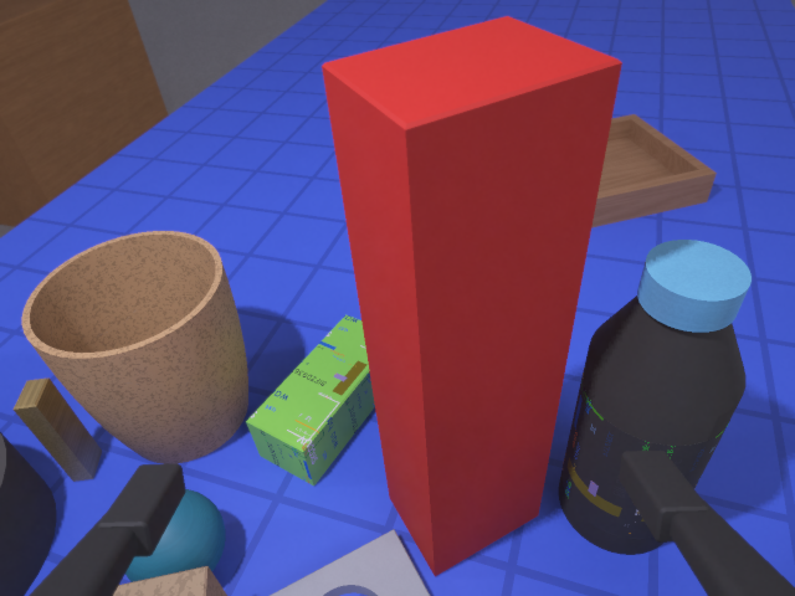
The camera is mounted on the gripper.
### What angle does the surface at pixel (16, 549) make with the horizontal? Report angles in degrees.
around 90°

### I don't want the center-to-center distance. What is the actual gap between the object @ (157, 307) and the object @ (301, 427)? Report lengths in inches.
around 0.6 in

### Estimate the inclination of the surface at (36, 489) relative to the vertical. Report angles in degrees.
around 0°

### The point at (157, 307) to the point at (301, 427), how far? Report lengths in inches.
around 4.6 in

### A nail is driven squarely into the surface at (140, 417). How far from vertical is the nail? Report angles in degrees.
around 85°

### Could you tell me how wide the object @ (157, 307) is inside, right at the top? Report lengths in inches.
around 3.2 in

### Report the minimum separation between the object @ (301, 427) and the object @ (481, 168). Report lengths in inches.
around 1.4 in

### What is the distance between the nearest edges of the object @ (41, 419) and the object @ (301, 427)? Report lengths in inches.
around 3.4 in

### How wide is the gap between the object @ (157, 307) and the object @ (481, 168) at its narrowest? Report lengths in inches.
around 3.3 in

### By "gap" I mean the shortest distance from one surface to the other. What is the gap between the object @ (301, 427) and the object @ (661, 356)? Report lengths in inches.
around 4.1 in

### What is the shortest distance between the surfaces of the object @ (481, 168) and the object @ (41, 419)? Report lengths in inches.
around 6.1 in

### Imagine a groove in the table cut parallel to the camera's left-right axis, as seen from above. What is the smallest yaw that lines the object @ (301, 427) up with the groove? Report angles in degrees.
around 59°

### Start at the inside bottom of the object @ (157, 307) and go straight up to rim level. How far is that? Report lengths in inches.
around 3.5 in

